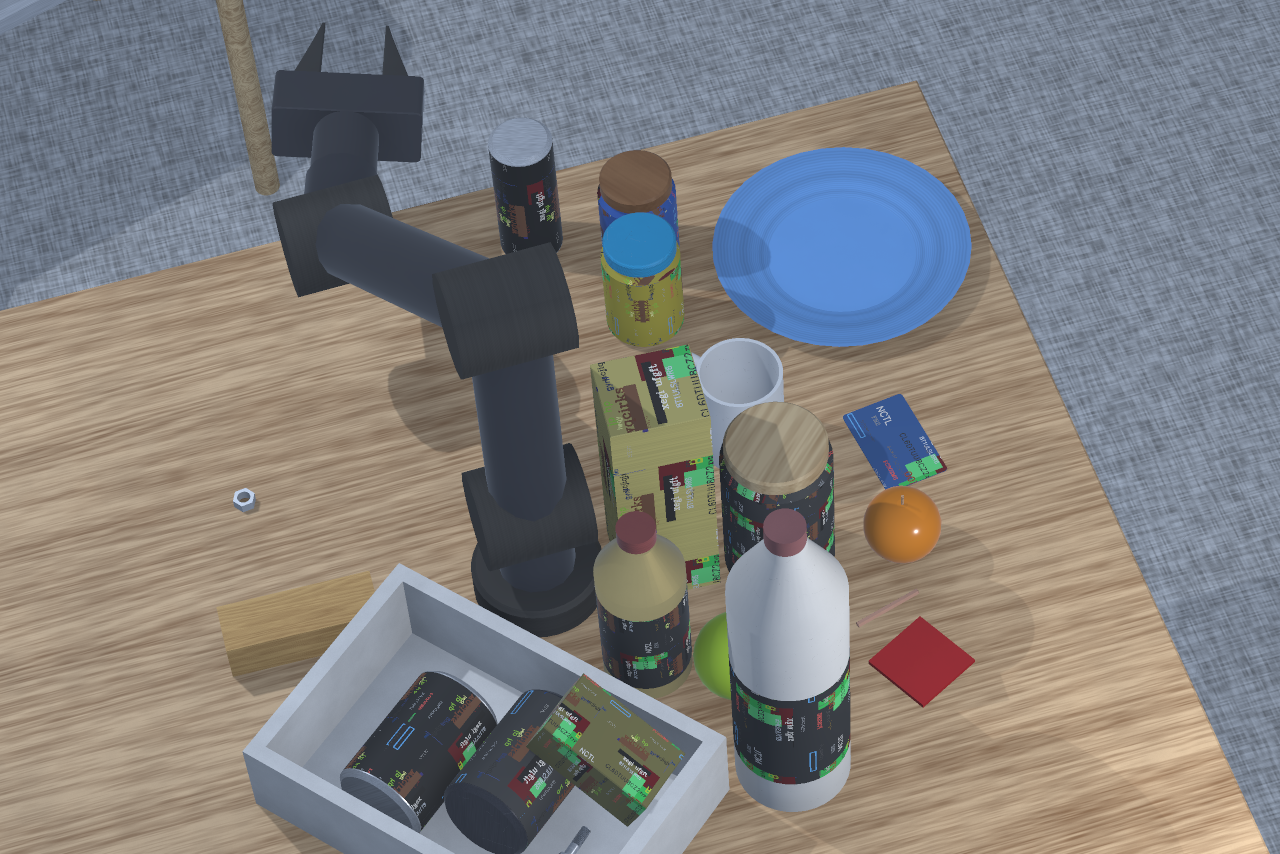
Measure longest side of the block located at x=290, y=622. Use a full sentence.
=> The overall length of the block located at x=290, y=622 works out to 0.11 meters.
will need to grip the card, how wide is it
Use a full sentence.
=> The width of the card is 0.05 meters.
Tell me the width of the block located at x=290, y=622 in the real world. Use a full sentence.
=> The estimated width of the block located at x=290, y=622 is 0.06 meters.
